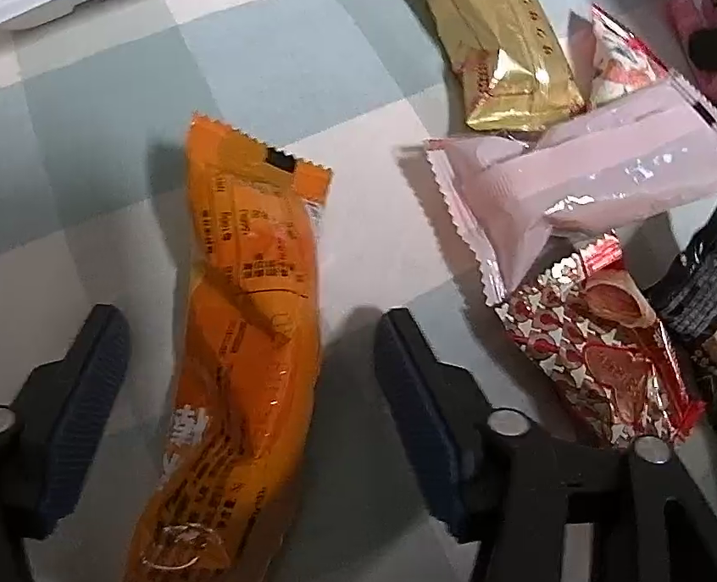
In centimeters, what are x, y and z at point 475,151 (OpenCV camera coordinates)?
(3.3, -3.7, 14.0)

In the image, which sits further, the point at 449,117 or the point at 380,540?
the point at 449,117

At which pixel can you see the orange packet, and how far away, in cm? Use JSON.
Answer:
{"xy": [241, 347], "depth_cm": 10.4}

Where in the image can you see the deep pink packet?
(708, 17)

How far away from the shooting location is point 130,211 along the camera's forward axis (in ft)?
0.410

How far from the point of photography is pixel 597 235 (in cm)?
13.5

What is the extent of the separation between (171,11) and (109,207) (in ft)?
0.227

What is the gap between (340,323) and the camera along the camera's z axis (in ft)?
0.429

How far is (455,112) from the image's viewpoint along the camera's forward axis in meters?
0.153

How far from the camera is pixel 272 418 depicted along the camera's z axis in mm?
99

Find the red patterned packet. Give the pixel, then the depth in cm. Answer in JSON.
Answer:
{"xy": [597, 356], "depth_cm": 12.8}

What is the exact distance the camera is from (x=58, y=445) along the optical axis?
0.225 ft

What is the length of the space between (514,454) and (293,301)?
0.053 metres

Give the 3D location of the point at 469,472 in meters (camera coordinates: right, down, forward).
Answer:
(0.018, 0.028, 0.077)

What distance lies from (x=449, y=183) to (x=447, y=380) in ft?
0.215

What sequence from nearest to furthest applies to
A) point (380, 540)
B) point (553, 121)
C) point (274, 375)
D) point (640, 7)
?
point (274, 375)
point (380, 540)
point (553, 121)
point (640, 7)

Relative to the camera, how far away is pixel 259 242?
106 millimetres

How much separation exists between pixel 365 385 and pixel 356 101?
8.0 centimetres

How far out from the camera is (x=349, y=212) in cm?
13.8

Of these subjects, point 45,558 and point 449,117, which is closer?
point 45,558
